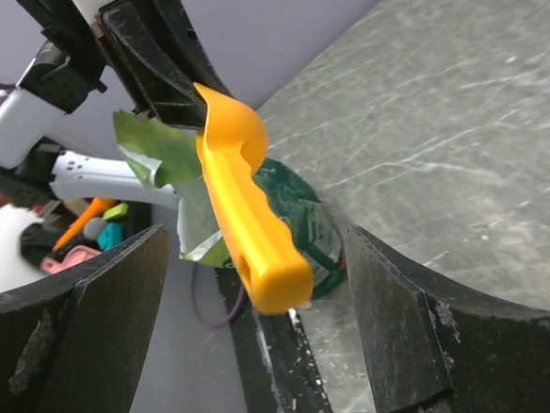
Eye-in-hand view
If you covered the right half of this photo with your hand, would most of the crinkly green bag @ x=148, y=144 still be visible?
Yes
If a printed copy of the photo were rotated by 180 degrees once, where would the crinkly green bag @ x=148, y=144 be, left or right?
Right
